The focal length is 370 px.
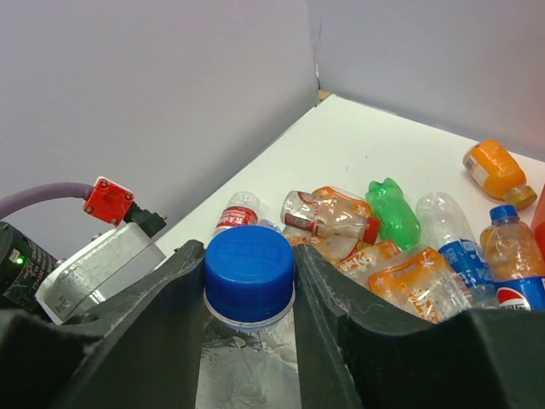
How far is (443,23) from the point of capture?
2.066 ft

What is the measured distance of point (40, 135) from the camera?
531 mm

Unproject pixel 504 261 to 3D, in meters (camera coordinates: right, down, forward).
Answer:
(0.287, 0.070, 0.466)

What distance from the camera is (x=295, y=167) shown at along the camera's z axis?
778mm

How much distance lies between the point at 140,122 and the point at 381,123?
49.9 cm

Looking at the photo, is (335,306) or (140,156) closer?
(335,306)

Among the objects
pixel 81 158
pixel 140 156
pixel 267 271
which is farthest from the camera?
pixel 140 156

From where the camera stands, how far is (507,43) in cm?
58.3

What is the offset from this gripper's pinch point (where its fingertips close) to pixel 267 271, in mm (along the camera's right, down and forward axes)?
(8, 2, -36)

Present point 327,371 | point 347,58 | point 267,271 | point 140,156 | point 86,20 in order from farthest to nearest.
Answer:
point 347,58
point 140,156
point 86,20
point 267,271
point 327,371

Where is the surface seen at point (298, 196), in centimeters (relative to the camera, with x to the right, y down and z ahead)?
(4.0, -1.3, 58.4)

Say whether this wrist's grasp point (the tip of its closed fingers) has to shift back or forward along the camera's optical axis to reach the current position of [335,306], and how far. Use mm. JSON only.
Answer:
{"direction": "back", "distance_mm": 66}

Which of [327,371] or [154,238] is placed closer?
[327,371]

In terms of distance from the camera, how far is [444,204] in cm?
57.2

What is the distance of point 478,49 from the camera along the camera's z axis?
2.032 ft

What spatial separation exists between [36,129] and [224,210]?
0.325 m

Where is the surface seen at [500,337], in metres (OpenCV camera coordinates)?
(0.020, 0.012, 0.033)

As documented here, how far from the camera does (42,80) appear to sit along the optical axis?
503mm

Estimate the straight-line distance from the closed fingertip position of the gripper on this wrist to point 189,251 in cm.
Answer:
3.0

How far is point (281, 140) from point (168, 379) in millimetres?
794

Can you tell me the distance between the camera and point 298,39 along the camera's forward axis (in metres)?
0.825

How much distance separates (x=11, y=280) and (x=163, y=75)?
51.8cm

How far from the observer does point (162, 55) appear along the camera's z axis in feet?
2.017

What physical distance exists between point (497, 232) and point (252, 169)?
477 mm

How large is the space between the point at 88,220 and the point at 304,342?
639mm

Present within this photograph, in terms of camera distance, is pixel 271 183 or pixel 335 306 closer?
pixel 335 306

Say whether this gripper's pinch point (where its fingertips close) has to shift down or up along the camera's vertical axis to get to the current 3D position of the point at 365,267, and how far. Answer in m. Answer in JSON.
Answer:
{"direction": "down", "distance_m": 0.072}
